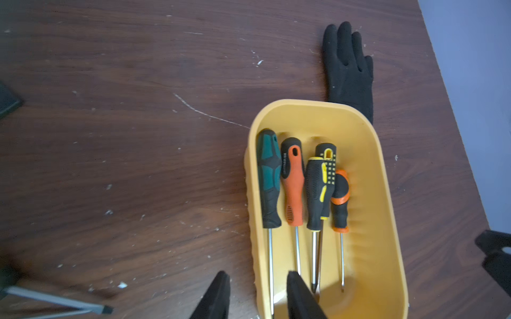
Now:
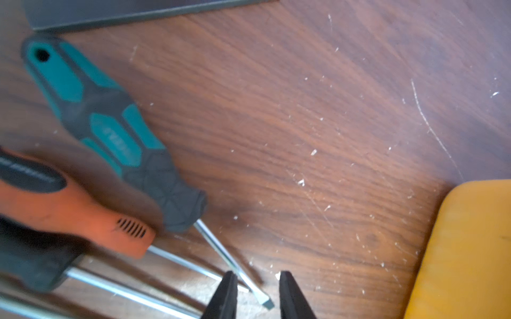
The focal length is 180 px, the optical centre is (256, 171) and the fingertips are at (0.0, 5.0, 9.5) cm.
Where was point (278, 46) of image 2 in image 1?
[38, 134]
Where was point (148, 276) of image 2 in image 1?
out of view
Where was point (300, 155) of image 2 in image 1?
[97, 195]
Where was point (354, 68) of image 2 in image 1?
[116, 113]
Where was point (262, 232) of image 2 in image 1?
[91, 263]
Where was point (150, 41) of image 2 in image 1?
out of view
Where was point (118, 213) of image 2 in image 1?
out of view
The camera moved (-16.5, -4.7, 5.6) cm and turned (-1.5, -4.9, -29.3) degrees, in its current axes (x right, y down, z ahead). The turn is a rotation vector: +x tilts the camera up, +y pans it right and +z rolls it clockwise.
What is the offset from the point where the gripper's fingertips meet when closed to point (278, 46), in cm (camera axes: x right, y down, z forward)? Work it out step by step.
In image 1: (38, 134)
Lens distortion: small
With the camera's turn undone = (38, 134) rotated by (1.5, 4.9, 29.3) degrees = (112, 41)
Parallax in x = 112 - 278 = -166 px
Pixels from centre = 112 - 256 = -144 px
Depth = (focal length * move right - pixels from centre * move ahead) / parallax = (180 * (-16.5) - (-144) * 5.6) / (-166) = (-2970 - (-806.4)) / (-166) = -2163.6 / (-166) = 13.0 cm
Right of the camera ~ 1.6 cm
Down from the camera ~ -8.6 cm
Offset = (right, down, depth) - fingertips = (1.6, -8.6, 13.0) - (0.0, 5.0, 9.5) = (1.6, -13.6, 3.5) cm
Would closing now pinch that exact spot? no
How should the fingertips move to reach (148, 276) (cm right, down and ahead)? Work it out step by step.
In image 1: out of view, so can't triangulate
Estimated depth ~ 10.7 cm
Right of the camera ~ -6.4 cm
Down from the camera ~ 5.8 cm
Offset = (right, down, depth) - fingertips = (-6.4, 5.8, 10.7) - (0.0, 5.0, 9.5) = (-6.4, 0.8, 1.2) cm
Would closing now pinch that exact spot? no
